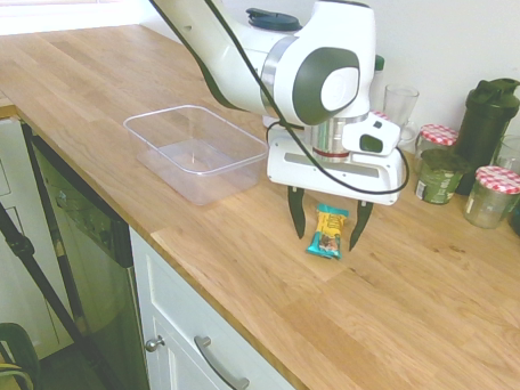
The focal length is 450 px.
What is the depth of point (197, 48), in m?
0.494
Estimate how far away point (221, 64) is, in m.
0.518
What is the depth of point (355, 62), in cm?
49.8
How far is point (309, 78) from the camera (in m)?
0.464
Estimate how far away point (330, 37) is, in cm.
48.7
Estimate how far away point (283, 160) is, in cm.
65.9
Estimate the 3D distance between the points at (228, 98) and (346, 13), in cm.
16.6
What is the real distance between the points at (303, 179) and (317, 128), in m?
0.097
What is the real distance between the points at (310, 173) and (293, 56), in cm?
21.0
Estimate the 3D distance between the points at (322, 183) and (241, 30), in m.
0.235
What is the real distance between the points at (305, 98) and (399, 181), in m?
0.206
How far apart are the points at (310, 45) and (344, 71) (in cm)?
4.8
